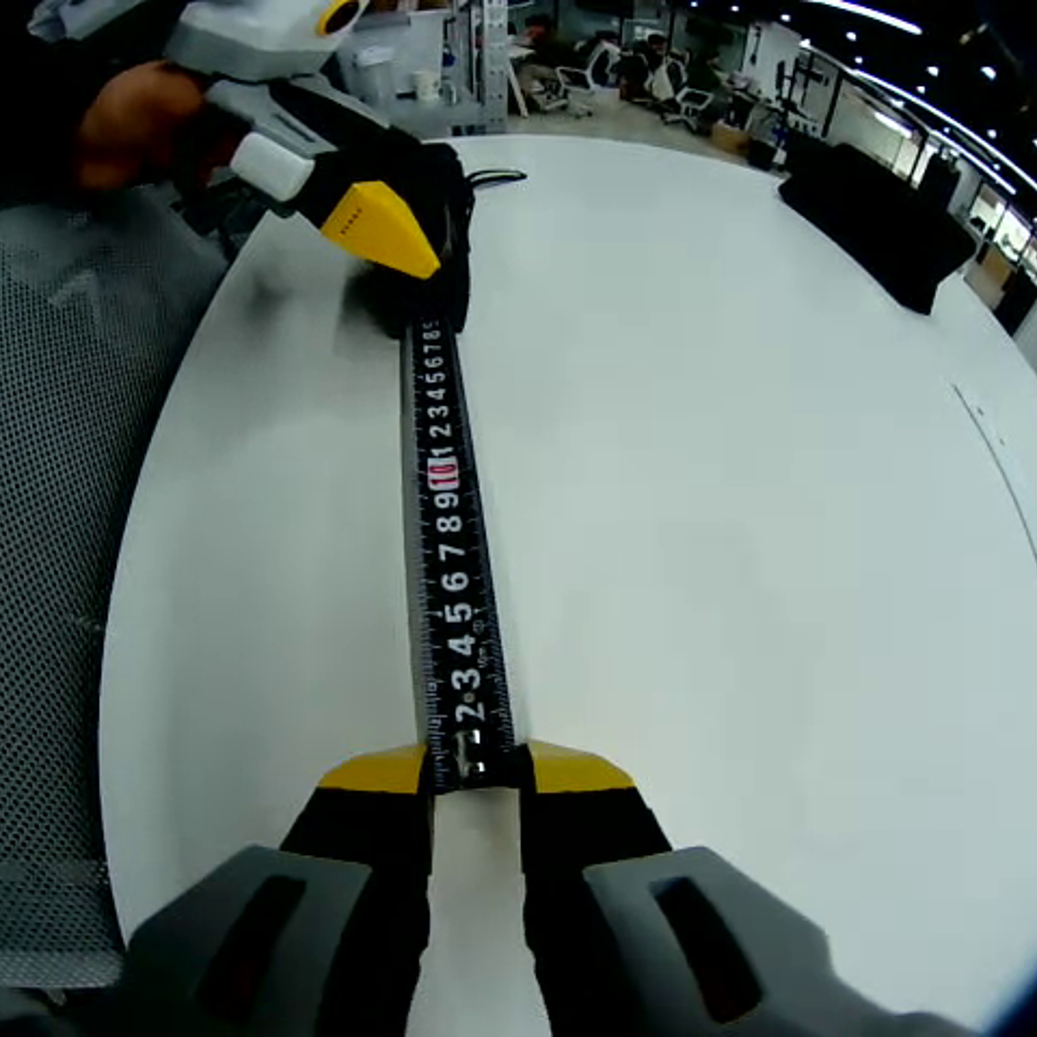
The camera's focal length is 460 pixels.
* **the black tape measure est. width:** 26 millimeters.
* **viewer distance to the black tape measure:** 125 millimeters.
